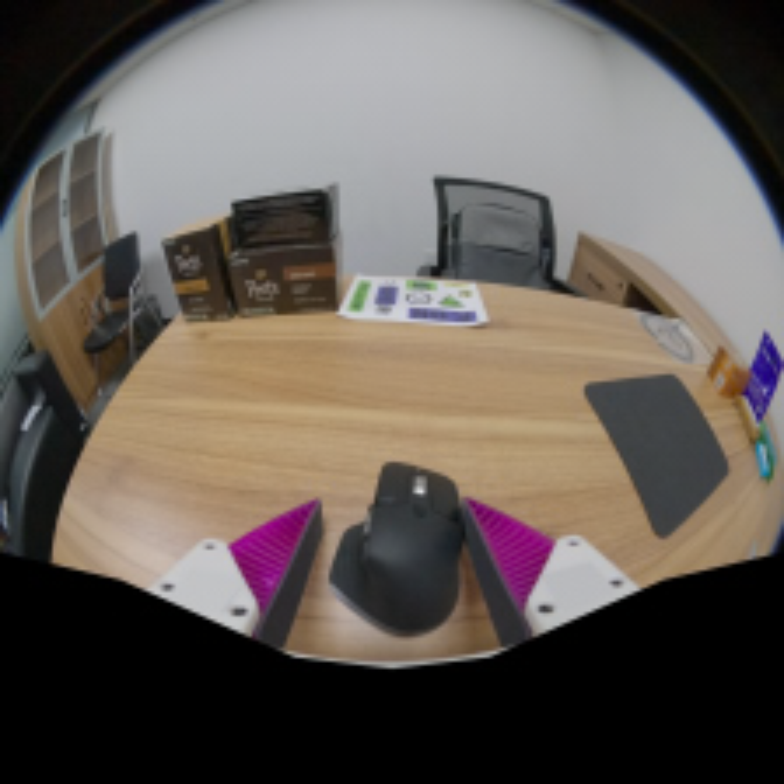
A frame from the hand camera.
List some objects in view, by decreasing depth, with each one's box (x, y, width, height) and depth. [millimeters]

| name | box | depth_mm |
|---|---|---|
| black office chair | [416, 178, 165, 120] | 761 |
| white printed paper sheet | [340, 276, 150, 50] | 432 |
| brown coffee box | [228, 234, 115, 81] | 362 |
| brown coffee box | [161, 217, 73, 105] | 316 |

